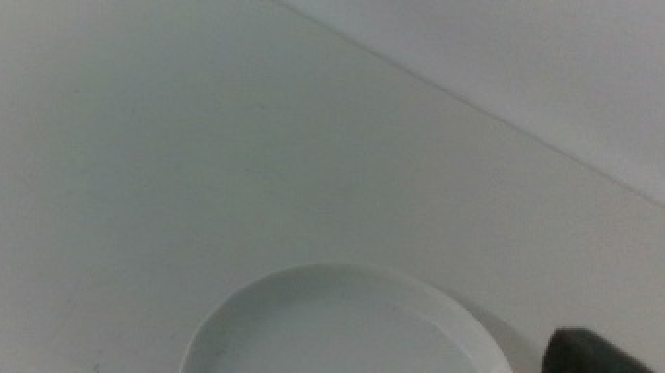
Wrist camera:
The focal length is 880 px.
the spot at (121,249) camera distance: 22.4 in
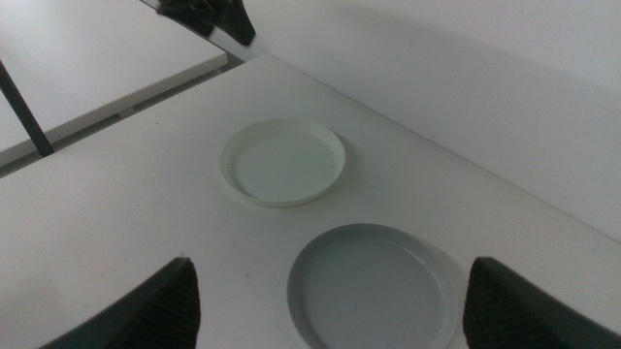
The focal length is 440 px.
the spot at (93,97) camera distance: 30.3 in
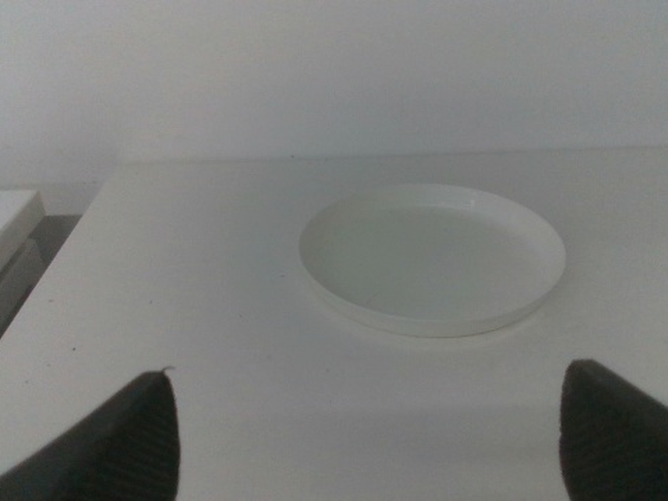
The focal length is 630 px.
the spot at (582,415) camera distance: 4.3 in
